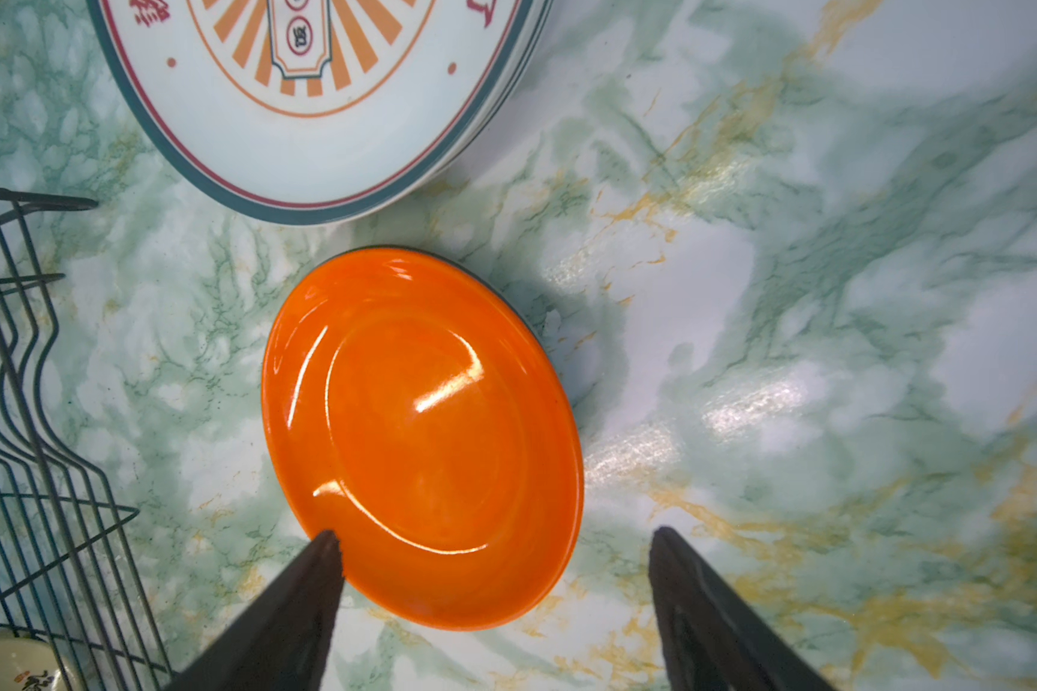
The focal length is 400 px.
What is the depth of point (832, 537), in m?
0.15
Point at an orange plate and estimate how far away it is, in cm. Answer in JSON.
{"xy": [423, 430], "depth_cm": 17.5}
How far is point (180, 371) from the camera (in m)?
0.24
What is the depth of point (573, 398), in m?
0.17
